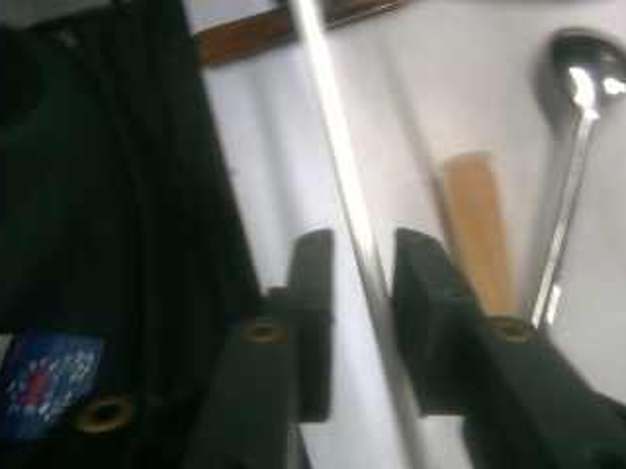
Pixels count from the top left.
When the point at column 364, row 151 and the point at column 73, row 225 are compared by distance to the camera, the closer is the point at column 364, row 151.
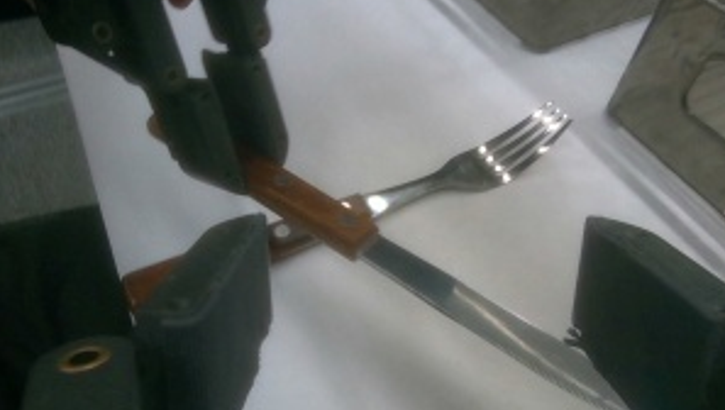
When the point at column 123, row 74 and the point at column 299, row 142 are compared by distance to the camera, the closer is the point at column 123, row 74.
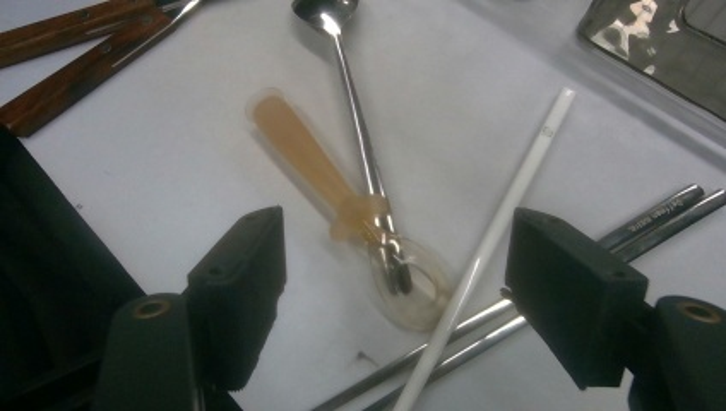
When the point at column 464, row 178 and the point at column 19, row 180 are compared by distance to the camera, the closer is the point at column 464, row 178.
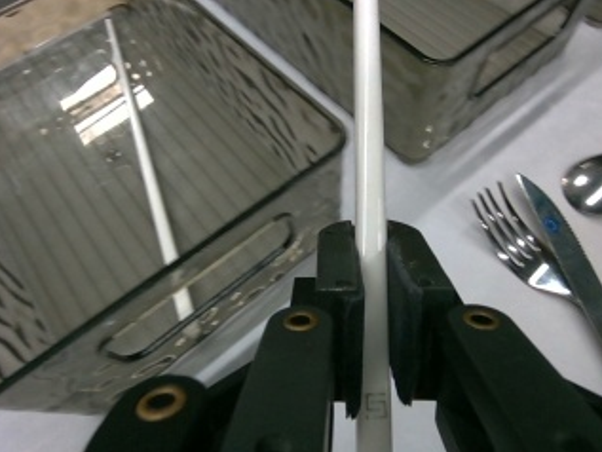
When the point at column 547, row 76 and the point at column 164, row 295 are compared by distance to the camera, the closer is the point at column 164, row 295.
